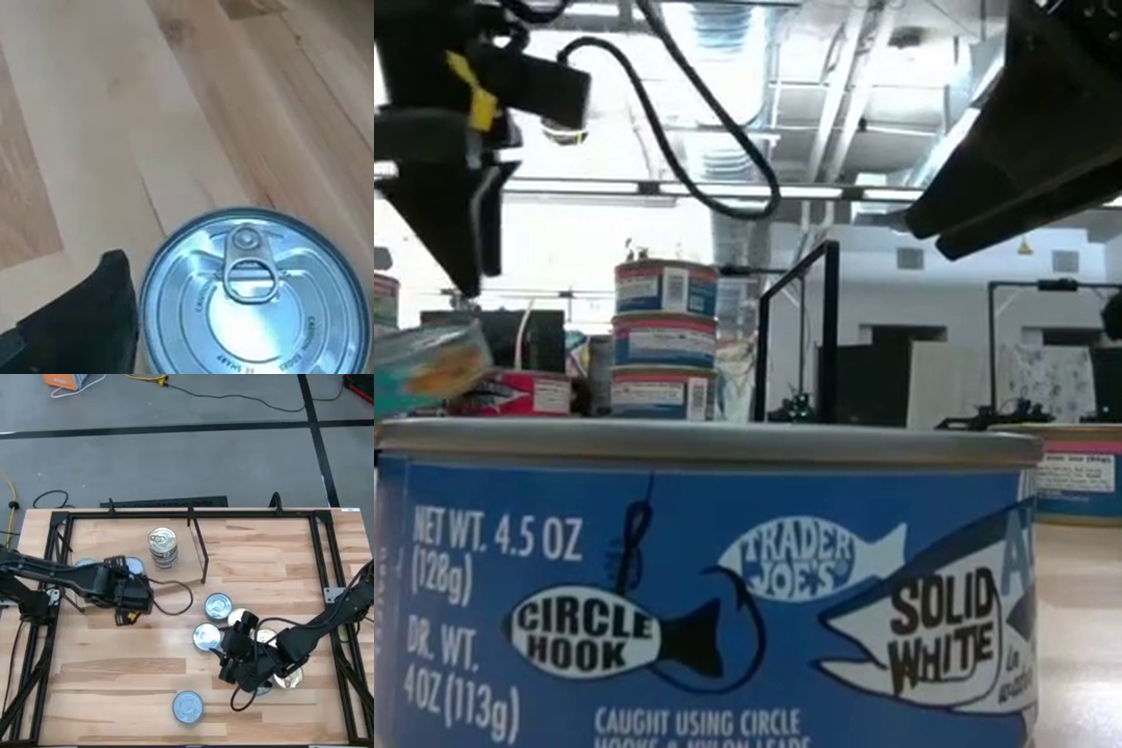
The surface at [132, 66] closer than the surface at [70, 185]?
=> no
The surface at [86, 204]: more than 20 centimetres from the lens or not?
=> yes
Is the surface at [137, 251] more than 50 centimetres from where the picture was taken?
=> no
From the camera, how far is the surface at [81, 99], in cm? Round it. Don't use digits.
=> twenty-eight centimetres
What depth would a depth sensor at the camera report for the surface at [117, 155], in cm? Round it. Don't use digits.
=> twenty-six centimetres
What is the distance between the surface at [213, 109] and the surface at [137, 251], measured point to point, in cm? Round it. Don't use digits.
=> nine centimetres
